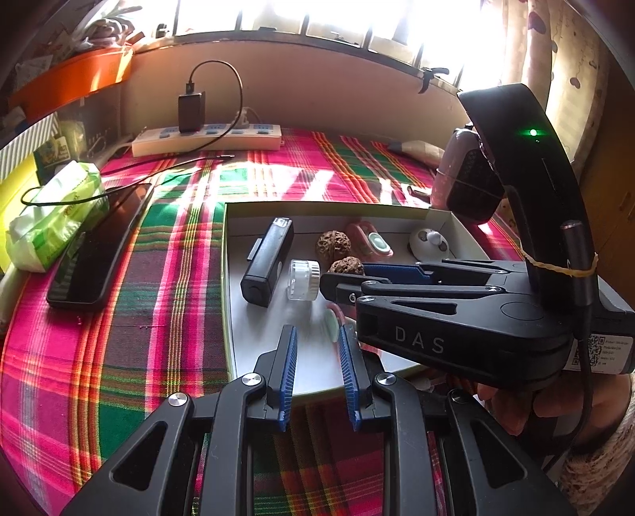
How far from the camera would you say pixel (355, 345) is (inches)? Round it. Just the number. 4
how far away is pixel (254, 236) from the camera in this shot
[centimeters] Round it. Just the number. 20
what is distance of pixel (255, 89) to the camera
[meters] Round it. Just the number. 0.40
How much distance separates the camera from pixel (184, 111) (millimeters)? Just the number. 279
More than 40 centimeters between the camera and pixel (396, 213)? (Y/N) N
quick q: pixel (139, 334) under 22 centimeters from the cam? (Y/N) Y
